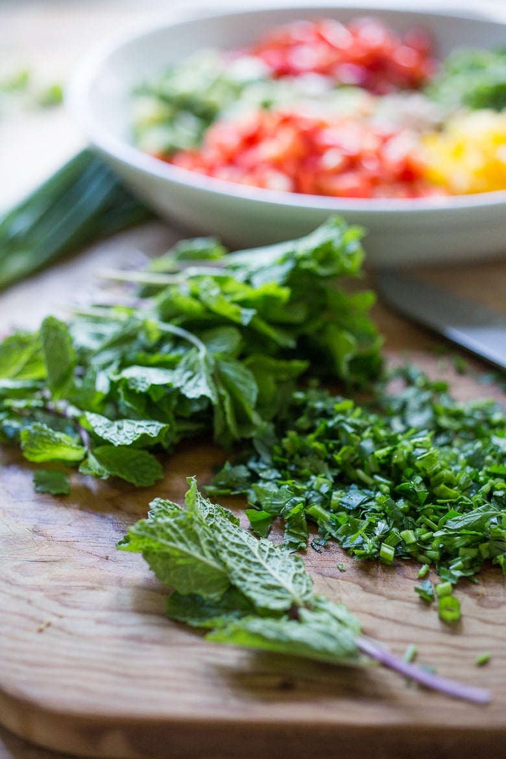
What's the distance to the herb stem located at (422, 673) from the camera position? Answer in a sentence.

The depth at the herb stem located at (422, 673) is 25.0 centimetres.

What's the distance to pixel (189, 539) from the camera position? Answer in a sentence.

The depth at pixel (189, 539) is 26.5 centimetres.

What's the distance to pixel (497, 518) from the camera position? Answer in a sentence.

The depth at pixel (497, 518) is 28.1 centimetres.

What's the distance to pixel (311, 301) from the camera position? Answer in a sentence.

The depth at pixel (311, 301) is 33.8 centimetres.

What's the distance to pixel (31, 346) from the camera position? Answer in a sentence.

The depth at pixel (31, 346) is 32.6 centimetres.

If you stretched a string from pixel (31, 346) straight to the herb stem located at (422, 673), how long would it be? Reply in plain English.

Straight-line distance, pixel (31, 346) to the herb stem located at (422, 673): 14.6 centimetres.

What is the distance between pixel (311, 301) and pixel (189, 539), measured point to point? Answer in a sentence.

From pixel (311, 301) to pixel (189, 539) it is 10.0 centimetres.

